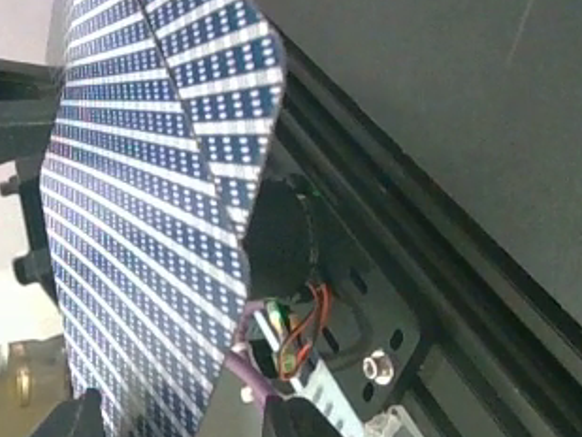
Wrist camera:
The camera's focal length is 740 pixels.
The surface at x=358, y=217 sits 14.6 in from the camera.
Along the camera's viewing axis, the surface at x=366, y=302 is 14.0 in out.
The surface at x=496, y=221 appears at a camera distance of 12.0 in.
The surface at x=466, y=121 sits 12.4 in from the camera.
Comparing how far the surface at x=556, y=49 and the surface at x=368, y=251 are from the camera, the nearer is the surface at x=556, y=49.
The surface at x=496, y=221 and the surface at x=366, y=302 are 3.1 in apart.
From the surface at x=368, y=251 to the surface at x=358, y=217 it is 0.9 in.
The estimated depth of the surface at x=242, y=155 from the camera is 3.0 in.
